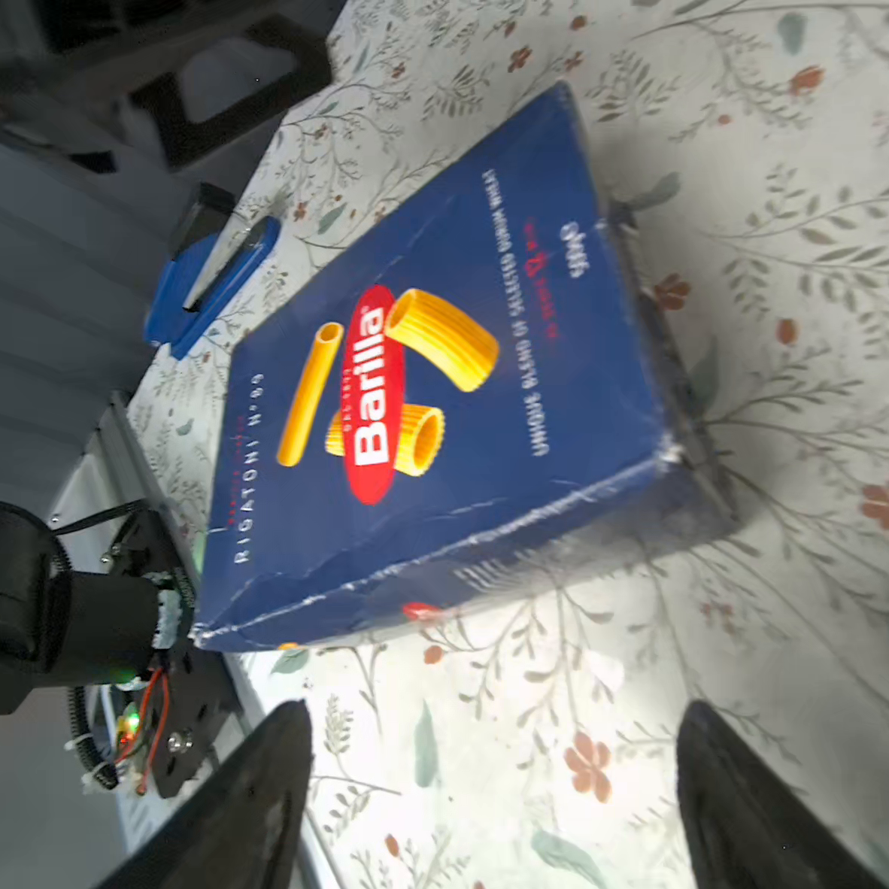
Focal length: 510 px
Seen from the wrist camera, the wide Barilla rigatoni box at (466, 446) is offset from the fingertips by 6mm left.
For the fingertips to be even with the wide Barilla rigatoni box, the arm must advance 72mm.
